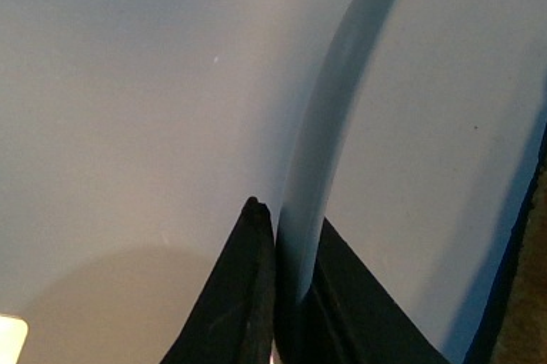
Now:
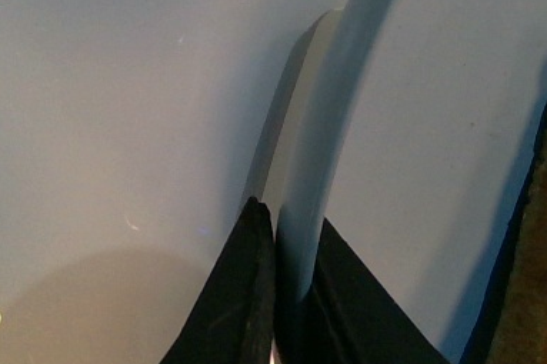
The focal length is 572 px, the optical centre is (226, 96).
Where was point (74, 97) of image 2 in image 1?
[104, 111]
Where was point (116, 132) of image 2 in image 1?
[145, 144]
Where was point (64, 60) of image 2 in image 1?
[93, 75]
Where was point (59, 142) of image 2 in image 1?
[89, 156]
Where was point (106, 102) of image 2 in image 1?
[134, 115]
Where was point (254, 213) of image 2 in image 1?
on the gripper
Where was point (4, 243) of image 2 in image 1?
[39, 259]
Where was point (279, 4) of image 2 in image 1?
[300, 12]
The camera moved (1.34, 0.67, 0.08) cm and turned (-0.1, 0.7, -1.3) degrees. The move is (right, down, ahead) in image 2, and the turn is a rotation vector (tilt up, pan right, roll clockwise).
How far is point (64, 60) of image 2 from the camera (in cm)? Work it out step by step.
Same point in image 1: (93, 75)
Lens distortion: small
Corrected for the turn = (93, 75) rotated by (0.1, -0.7, 1.3) degrees = (86, 71)
Parallax in x = 86 - 64 = 22 px
Pixels from centre = 86 - 226 = -140 px
Depth = (focal length * move right - pixels from centre * move ahead) / parallax = (572 * 1.34 - (-140) * 0.08) / 22 = (766.48 - (-11.2)) / 22 = 777.68 / 22 = 35.3 cm
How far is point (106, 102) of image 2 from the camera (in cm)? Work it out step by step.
Same point in image 1: (134, 115)
Lens distortion: small
Corrected for the turn = (134, 115) rotated by (0.1, -0.7, 1.3) degrees = (126, 112)
Parallax in x = 126 - 106 = 20 px
Pixels from centre = 126 - 226 = -100 px
Depth = (focal length * move right - pixels from centre * move ahead) / parallax = (572 * 1.34 - (-100) * 0.08) / 20 = (766.48 - (-8)) / 20 = 774.48 / 20 = 38.7 cm
